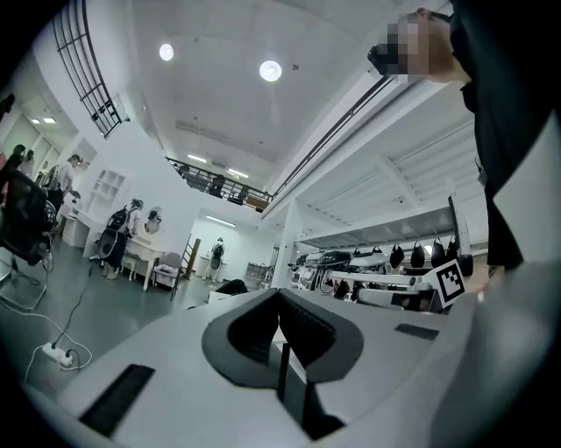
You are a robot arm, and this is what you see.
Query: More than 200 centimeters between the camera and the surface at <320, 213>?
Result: Yes
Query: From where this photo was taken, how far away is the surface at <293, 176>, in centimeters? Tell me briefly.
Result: That's 364 centimeters.
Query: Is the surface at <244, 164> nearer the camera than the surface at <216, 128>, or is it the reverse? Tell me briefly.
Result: Closer: the surface at <216, 128>
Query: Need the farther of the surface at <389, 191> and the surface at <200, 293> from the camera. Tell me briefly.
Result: Farther: the surface at <200, 293>
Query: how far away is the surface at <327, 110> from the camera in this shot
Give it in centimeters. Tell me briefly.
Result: It's about 284 centimeters away.
